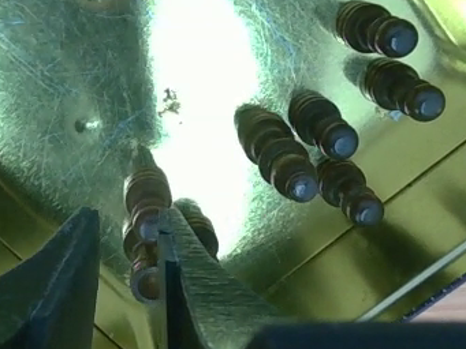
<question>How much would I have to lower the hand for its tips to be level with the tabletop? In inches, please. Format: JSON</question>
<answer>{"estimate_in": 2}</answer>
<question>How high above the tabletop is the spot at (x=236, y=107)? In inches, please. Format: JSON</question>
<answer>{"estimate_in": 0}</answer>
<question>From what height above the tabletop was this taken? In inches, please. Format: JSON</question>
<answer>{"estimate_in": 7}</answer>
